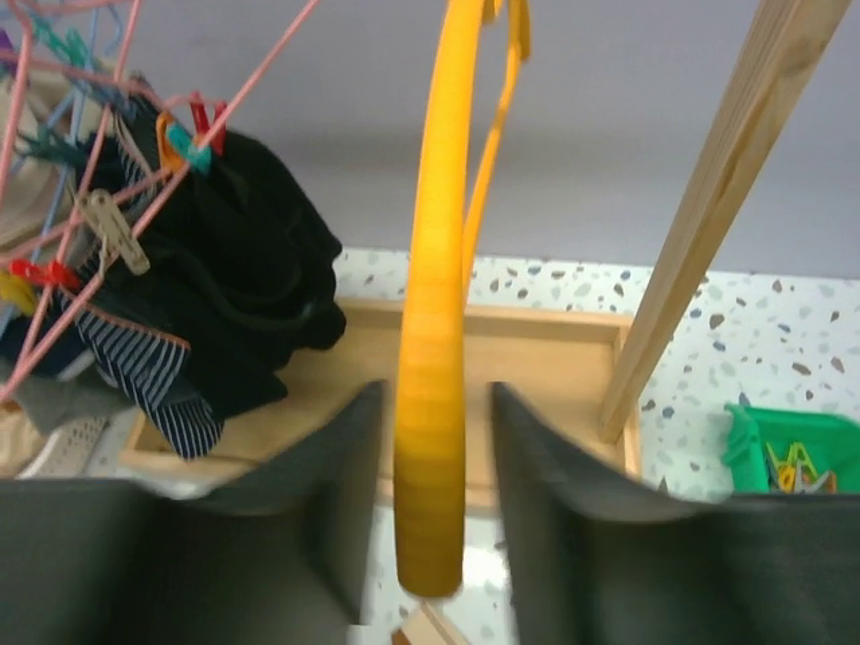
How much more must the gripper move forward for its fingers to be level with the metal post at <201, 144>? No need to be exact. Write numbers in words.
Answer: not in the image
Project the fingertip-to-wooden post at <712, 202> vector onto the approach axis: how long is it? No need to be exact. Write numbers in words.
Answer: sixteen centimetres
